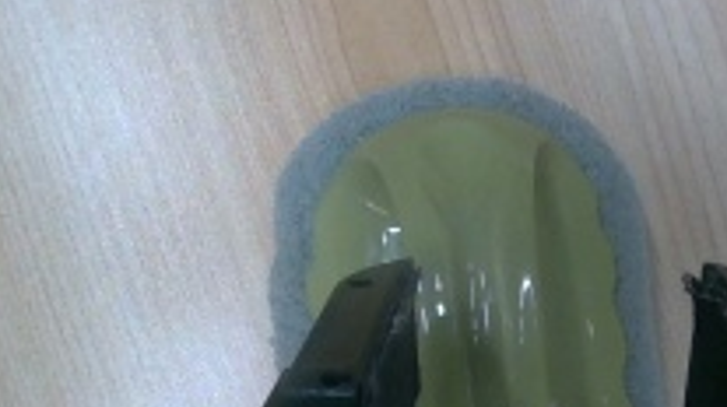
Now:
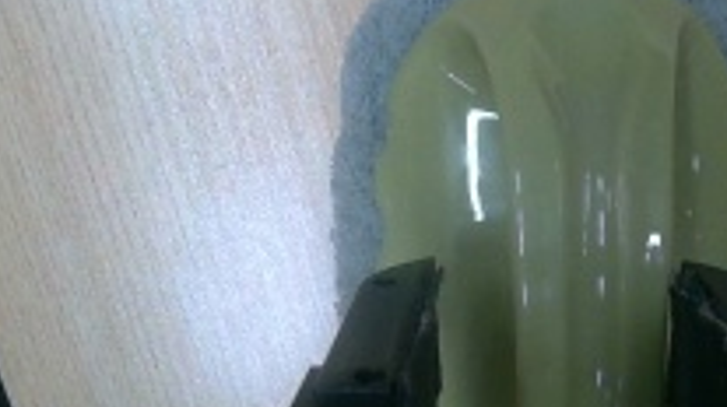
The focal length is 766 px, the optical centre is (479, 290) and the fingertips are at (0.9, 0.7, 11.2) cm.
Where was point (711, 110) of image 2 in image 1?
[575, 212]
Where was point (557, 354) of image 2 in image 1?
out of view
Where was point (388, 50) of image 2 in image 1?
[310, 186]
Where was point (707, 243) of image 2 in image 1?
[586, 320]
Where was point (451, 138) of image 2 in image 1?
[369, 251]
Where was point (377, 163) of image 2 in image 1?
[307, 278]
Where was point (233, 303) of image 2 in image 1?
out of view
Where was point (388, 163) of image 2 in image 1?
[316, 276]
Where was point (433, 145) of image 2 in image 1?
[354, 257]
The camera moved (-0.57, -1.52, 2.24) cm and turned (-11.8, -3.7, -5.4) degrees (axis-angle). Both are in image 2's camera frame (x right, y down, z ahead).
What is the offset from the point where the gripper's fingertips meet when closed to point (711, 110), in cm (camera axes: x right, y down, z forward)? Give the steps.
Match in image 1: (575, 212)
Lens distortion: small
With the camera's turn undone = (575, 212) rotated by (11.8, 3.7, 5.4) degrees = (646, 58)
Parallax in x = 646 - 711 = -65 px
Pixels from centre = 646 - 479 = 167 px
Depth = (focal length * move right - pixels from centre * move ahead) / parallax = (766 * (-0.57) - 167 * 2.24) / (-65) = (-436.62 - 374.08) / (-65) = -810.7 / (-65) = 12.5 cm
Right of the camera = (x - centre x) * depth / focal length = (711 - 479) * 12.5 / 766 = 3.8 cm
Down from the camera = (y - centre y) * depth / focal length = (110 - 290) * 12.5 / 766 = -2.9 cm
Offset = (right, down, depth) - fingertips = (3.8, -2.9, 12.5) - (0.9, 0.7, 11.2) = (2.9, -3.6, 1.3) cm
If I closed now, would that point be between the fingertips? no
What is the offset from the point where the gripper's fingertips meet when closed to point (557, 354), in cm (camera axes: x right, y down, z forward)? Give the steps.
Match in image 1: out of view, so can't triangulate
Depth: about 11.3 cm
Right of the camera = (x - centre x) * depth / focal length = (557 - 479) * 11.3 / 766 = 1.2 cm
Down from the camera = (y - centre y) * depth / focal length = (354 - 290) * 11.3 / 766 = 0.9 cm
Offset = (right, down, depth) - fingertips = (1.2, 0.9, 11.3) - (0.9, 0.7, 11.2) = (0.3, 0.2, 0.1) cm
If I closed now, would that point be between the fingertips? yes
